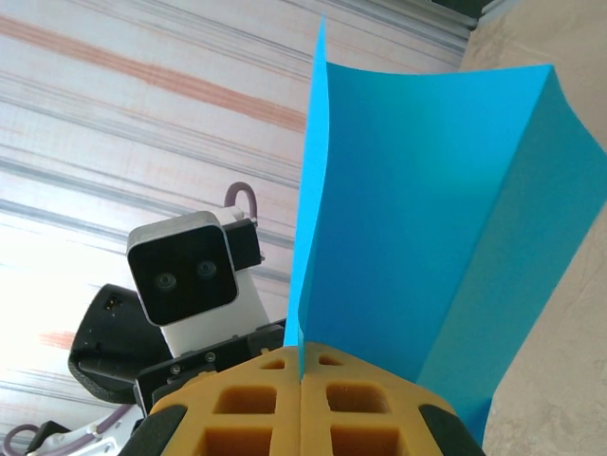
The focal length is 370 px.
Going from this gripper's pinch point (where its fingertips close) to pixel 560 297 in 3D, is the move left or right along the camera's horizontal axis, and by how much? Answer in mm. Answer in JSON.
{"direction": "right", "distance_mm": 231}

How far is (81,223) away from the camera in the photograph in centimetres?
67.0

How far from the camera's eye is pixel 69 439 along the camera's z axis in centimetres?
34.9

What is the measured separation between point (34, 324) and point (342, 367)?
805mm

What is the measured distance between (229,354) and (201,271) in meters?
0.039

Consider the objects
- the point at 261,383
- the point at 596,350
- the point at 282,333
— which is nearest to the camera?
the point at 261,383

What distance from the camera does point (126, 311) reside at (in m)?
0.235

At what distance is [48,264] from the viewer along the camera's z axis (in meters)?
0.674

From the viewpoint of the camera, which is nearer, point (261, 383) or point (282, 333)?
point (261, 383)

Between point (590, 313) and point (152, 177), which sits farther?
point (152, 177)

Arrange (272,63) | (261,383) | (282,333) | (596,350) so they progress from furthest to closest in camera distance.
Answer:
(272,63)
(596,350)
(282,333)
(261,383)

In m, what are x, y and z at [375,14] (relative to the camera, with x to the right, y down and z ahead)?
(0.130, -0.371, 0.653)

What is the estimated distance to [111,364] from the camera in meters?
0.225

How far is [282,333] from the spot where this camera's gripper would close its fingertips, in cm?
7.8

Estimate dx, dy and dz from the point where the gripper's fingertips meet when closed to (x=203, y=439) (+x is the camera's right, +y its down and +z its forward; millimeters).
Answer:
(-16, 0, -36)

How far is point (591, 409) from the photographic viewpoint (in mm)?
280

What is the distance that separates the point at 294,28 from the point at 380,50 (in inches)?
6.25

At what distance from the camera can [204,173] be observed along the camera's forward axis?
0.677 metres

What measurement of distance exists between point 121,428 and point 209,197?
0.433m

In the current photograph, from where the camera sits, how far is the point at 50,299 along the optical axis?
2.244ft

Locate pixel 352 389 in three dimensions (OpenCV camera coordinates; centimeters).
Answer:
(1.0, 3.2, 7.2)

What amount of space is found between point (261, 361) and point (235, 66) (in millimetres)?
655

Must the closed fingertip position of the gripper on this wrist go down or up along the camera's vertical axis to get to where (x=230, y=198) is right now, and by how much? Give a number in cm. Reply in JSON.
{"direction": "up", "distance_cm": 8.5}

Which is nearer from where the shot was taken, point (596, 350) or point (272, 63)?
point (596, 350)

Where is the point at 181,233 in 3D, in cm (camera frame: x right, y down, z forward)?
(-5.1, 0.3, 16.0)

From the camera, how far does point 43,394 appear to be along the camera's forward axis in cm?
70.9
